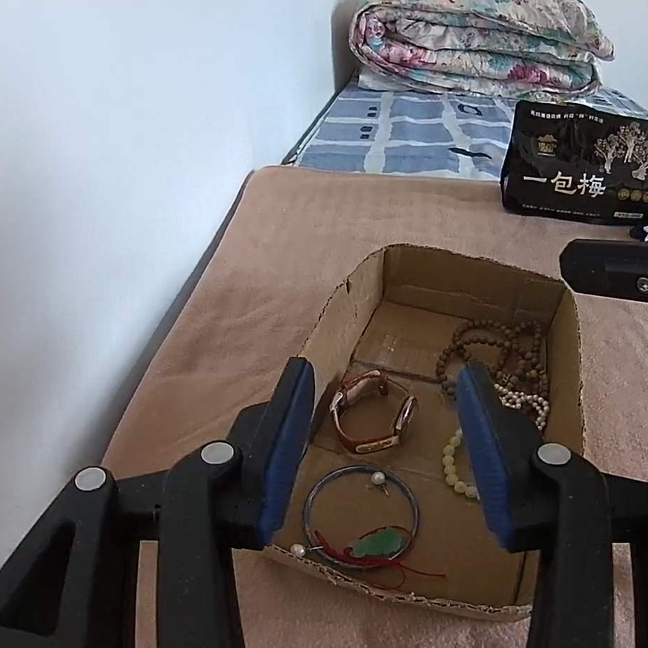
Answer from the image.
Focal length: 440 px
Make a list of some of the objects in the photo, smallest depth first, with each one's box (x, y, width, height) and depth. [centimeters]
- bangle bracelet: [292, 464, 128, 106], 21.1 cm
- green jade pendant: [348, 527, 59, 31], 21.2 cm
- bangle bracelet: [329, 369, 88, 86], 29.2 cm
- white pearl bracelet: [495, 384, 54, 48], 29.3 cm
- brown bead bracelet: [435, 319, 114, 82], 31.5 cm
- cardboard box: [266, 245, 318, 376], 37.7 cm

